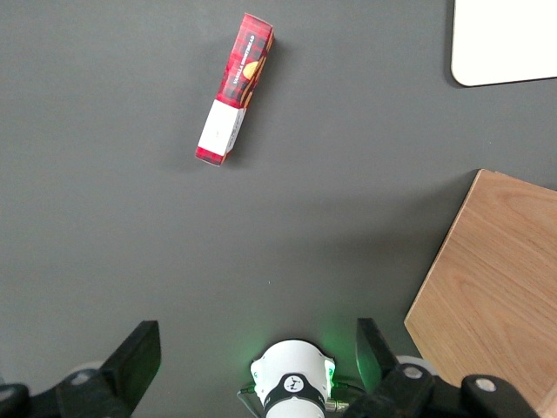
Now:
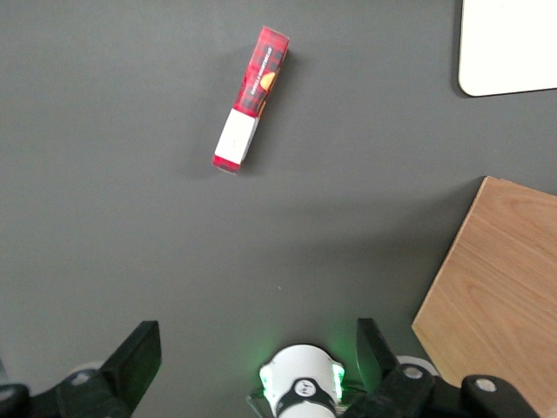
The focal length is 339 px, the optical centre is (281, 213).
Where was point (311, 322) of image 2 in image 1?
[301, 318]
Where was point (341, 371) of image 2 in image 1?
[332, 366]
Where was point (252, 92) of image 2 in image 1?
[235, 82]
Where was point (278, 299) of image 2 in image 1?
[267, 294]
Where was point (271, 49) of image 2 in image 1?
[253, 36]
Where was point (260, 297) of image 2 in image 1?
[250, 292]
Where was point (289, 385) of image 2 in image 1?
[277, 380]
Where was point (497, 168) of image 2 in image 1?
[491, 161]
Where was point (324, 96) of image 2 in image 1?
[312, 86]
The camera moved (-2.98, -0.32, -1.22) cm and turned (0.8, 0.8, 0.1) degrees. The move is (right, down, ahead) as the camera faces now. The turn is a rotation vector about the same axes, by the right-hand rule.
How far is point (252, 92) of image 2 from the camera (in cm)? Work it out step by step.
Same point in image 1: (235, 82)
Lens distortion: small
With the camera's turn undone = (235, 82) rotated by (-0.8, -0.8, -0.1) degrees = (230, 87)
Disparity in x = 230 - 252 = -22 px
Pixels from centre = 230 - 281 = -51 px
Depth = (focal length * move right - pixels from centre * move ahead) / disparity = (339 * (-2.98) - (-51) * (-1.22)) / (-22) = (-1010.22 - 62.22) / (-22) = -1072.44 / (-22) = 48.7 cm
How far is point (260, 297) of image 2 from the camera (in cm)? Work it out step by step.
Same point in image 1: (250, 292)
Lens distortion: small
With the camera's turn undone = (250, 292) rotated by (-0.8, -0.8, -0.1) degrees = (245, 297)
Disparity in x = 245 - 260 = -15 px
Pixels from centre = 245 - 281 = -36 px
Depth = (focal length * move right - pixels from centre * move ahead) / disparity = (339 * (-2.98) - (-36) * (-1.22)) / (-15) = (-1010.22 - 43.92) / (-15) = -1054.14 / (-15) = 70.3 cm
